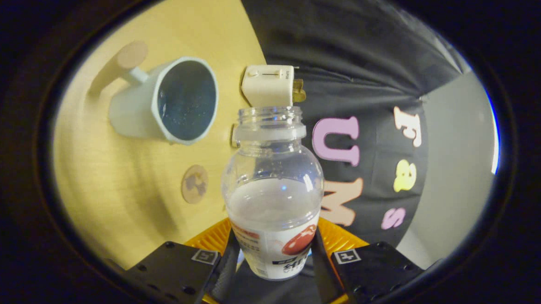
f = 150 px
The camera is separated from point (259, 68) by 42.3 cm.
The z-distance from the camera to point (359, 80) is 91.4 cm.
Point (323, 67) has a depth from the camera of 86.3 cm.
Checking point (342, 150) against point (256, 126), the one with less depth is point (256, 126).
The depth of point (337, 222) minus the depth of point (199, 202) comes out to 50.2 cm.
